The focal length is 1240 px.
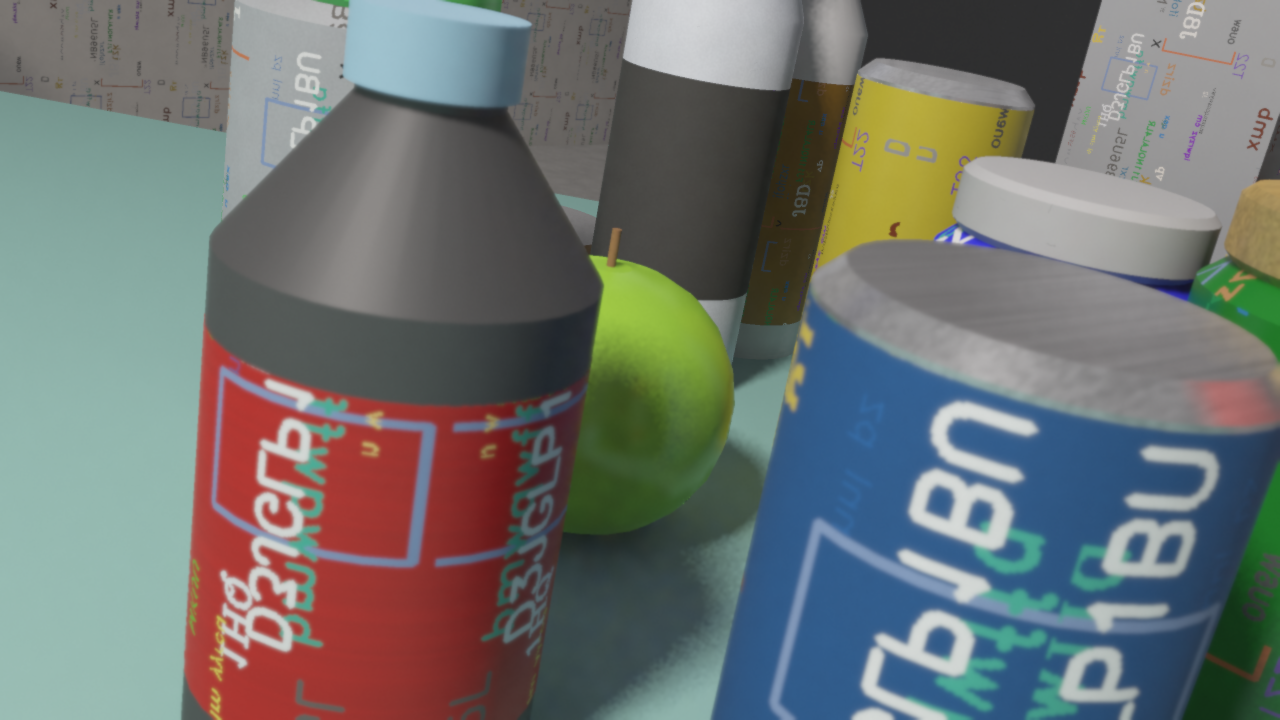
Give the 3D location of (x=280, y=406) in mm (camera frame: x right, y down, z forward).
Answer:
(-57, 7, 197)

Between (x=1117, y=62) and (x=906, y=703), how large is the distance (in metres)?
0.273

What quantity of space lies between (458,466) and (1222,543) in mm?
112

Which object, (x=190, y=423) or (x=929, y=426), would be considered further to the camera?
(x=190, y=423)

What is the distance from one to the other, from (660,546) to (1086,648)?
0.656 ft

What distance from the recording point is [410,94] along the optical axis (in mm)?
197

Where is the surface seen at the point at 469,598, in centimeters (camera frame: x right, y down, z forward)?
(-2.9, 4.1, 21.3)

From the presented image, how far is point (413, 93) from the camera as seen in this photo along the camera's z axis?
0.647ft

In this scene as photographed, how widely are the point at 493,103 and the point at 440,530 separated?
2.78 inches

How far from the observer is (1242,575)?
22.8 cm

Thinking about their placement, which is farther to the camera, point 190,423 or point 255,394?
point 190,423

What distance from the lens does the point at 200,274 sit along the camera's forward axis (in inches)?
19.44

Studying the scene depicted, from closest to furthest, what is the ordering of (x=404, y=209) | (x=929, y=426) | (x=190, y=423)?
(x=929, y=426) → (x=404, y=209) → (x=190, y=423)

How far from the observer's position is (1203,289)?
24.1cm

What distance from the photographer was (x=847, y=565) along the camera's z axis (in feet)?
0.530

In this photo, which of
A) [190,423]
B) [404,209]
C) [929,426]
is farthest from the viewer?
[190,423]

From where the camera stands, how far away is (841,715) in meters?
0.165

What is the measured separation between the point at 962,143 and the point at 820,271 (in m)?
0.192

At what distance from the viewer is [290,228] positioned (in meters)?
0.196

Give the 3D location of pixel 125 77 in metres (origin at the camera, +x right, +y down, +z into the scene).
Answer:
(-1.302, -0.715, 3.147)

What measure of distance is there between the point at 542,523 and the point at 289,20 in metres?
0.180

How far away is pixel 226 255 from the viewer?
0.201 meters
